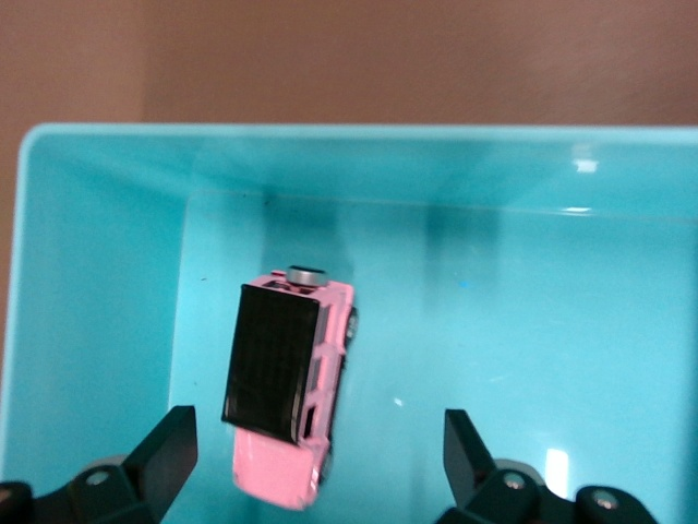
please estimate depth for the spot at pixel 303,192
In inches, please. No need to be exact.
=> Around 10 inches.
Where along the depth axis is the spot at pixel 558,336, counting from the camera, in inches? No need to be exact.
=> I'd say 8 inches.
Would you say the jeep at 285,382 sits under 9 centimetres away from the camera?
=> nope
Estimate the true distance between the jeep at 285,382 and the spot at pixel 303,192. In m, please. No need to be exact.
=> About 0.11 metres apart.
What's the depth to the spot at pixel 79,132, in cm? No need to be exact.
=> Roughly 18 centimetres.
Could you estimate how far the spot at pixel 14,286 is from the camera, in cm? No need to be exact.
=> Around 18 centimetres.
